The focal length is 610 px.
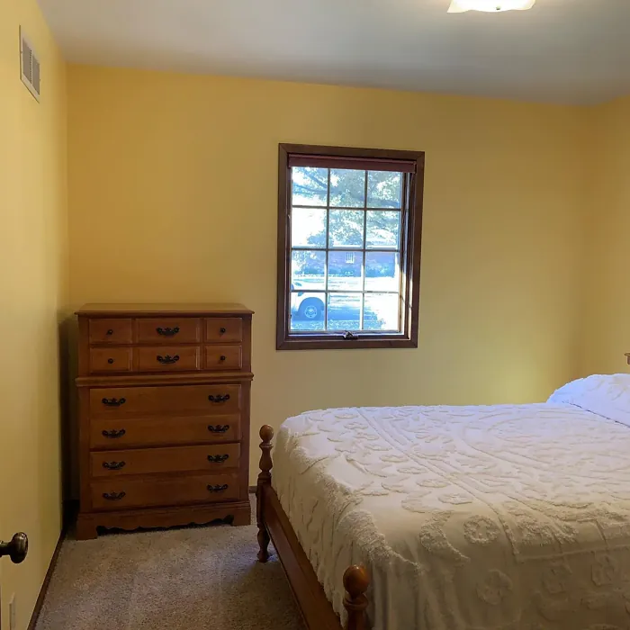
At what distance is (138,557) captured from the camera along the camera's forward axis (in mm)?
2977

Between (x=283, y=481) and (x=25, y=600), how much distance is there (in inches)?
41.4

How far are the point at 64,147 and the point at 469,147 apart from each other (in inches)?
96.2

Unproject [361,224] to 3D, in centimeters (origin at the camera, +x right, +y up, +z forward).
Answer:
(30, 58, 394)

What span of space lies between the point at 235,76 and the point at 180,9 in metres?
0.97

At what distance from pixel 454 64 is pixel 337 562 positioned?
8.51 ft

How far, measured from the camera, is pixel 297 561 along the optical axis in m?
2.24

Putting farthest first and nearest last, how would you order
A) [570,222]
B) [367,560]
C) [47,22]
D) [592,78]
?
[570,222] → [592,78] → [47,22] → [367,560]

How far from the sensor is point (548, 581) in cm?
179

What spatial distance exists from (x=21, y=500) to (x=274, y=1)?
216 cm

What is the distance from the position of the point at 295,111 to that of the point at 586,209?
2102 mm

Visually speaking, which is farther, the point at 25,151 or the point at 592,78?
the point at 592,78

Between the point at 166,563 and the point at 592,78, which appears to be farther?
the point at 592,78

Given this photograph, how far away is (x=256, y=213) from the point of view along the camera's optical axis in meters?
3.70

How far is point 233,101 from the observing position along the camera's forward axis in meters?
3.60

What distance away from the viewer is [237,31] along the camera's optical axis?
285cm

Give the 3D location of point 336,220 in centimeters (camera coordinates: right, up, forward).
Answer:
(13, 60, 390)

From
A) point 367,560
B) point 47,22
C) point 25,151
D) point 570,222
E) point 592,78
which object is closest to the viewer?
point 367,560

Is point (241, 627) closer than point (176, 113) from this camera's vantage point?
Yes

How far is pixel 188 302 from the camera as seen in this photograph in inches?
143

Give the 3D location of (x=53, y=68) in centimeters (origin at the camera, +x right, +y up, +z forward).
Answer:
(-126, 118, 295)

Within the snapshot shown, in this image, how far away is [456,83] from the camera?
142 inches

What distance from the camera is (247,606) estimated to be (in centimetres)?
258
